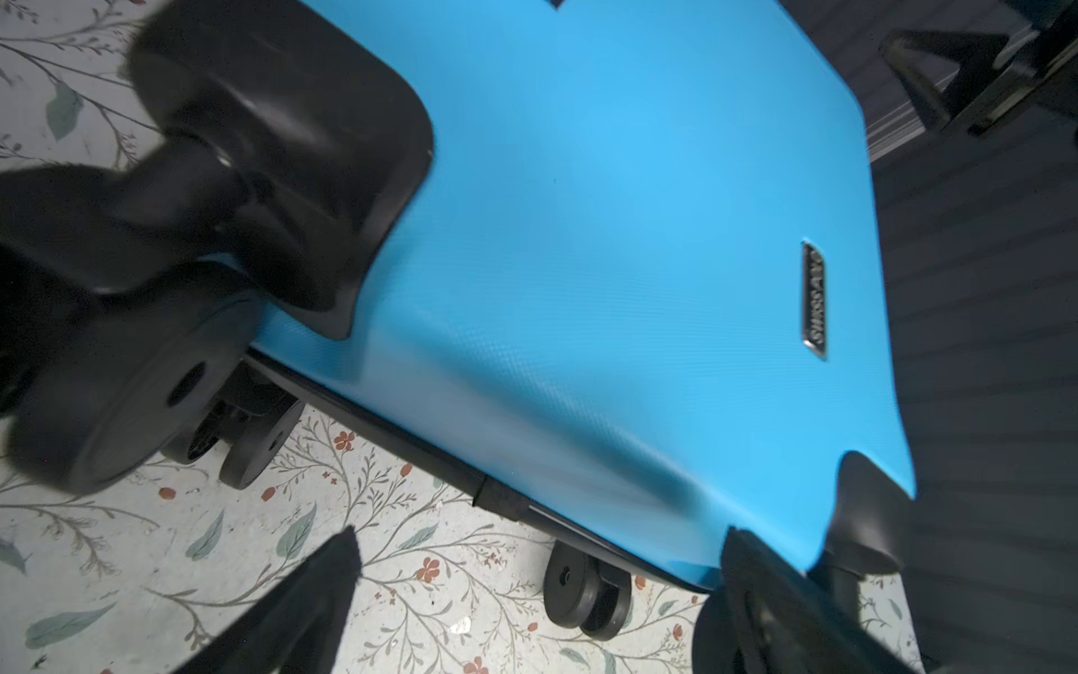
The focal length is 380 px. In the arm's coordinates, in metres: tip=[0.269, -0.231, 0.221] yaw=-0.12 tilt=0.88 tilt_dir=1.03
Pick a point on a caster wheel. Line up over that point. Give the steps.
Caster wheel: pixel (267, 429)
Spot straight below the gripper: (407, 500)
Gap right in the picture ≈ -0.085 m
Gap up in the picture ≈ 0.040 m
Picture right, in the arm's axes = (cos(yaw), sin(yaw)) = (cos(-0.12), sin(-0.12)) = (0.993, -0.120)
Picture up, in the arm's axes = (-sin(yaw), cos(yaw)) = (0.120, 0.993)
Move = gap right × picture right + gap up × picture up = -0.085 × (0.993, -0.120) + 0.040 × (0.120, 0.993) = (-0.080, 0.050) m
New position = tip + move = (0.269, -0.231) + (-0.080, 0.050) = (0.189, -0.181) m
Length of the move = √((-0.080)² + 0.050²) = 0.094 m
Already lined up (within 0.02 m)? 0.094 ≥ 0.02, so no
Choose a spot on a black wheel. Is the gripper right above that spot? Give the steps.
Black wheel: pixel (570, 581)
Spot straight below the gripper: (407, 500)
Gap right in the picture ≈ 0.111 m
Gap up in the picture ≈ -0.053 m
Picture right, in the arm's axes = (cos(yaw), sin(yaw)) = (cos(-0.12), sin(-0.12)) = (0.993, -0.120)
Picture up, in the arm's axes = (-sin(yaw), cos(yaw)) = (0.120, 0.993)
Move = gap right × picture right + gap up × picture up = 0.111 × (0.993, -0.120) + (-0.053) × (0.120, 0.993) = (0.104, -0.066) m
New position = tip + move = (0.269, -0.231) + (0.104, -0.066) = (0.373, -0.297) m
Length of the move = √(0.104² + (-0.066)²) = 0.123 m
Lined up (within 0.02 m)? 0.123 ≥ 0.02, so no
